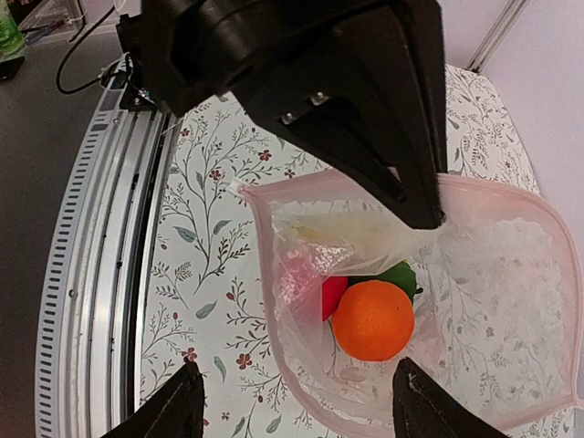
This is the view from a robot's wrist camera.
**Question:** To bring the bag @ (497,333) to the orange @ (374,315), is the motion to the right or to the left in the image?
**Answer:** left

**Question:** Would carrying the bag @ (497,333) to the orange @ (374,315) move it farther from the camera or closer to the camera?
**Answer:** closer

